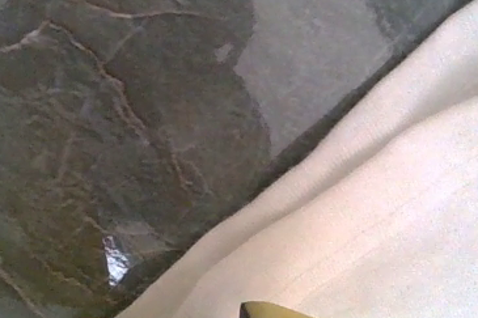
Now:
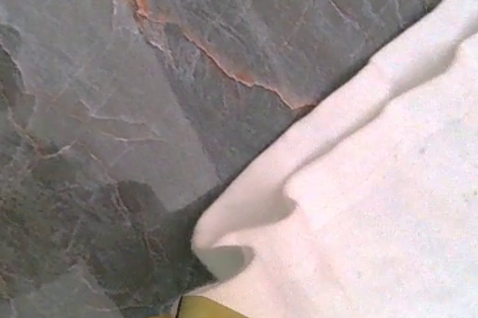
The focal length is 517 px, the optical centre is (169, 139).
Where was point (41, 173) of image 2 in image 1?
[1, 74]
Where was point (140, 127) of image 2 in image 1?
out of view
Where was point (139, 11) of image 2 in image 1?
out of view
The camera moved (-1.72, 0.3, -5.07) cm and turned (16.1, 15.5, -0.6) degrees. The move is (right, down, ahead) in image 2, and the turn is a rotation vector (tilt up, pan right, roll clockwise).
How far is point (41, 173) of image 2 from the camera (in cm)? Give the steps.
Match in image 1: (1, 74)
Lens distortion: small
Corrected for the turn = (1, 74) rotated by (-16.1, -15.5, 0.6) degrees = (-175, 220)
Parallax in x = -175 − 41 = -216 px
Pixels from centre = -175 − 169 = -344 px
Depth = (focal length × move right − pixels from centre × move ahead) ÷ parallax = (517 × (-1.72) − (-344) × (-5.07)) ÷ (-216) = (-889.24 − 1744.08) ÷ (-216) = -2633.32 ÷ (-216) = 12.2 cm
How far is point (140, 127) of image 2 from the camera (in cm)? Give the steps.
Match in image 1: out of view, so can't triangulate
Depth ≈ 13.0 cm
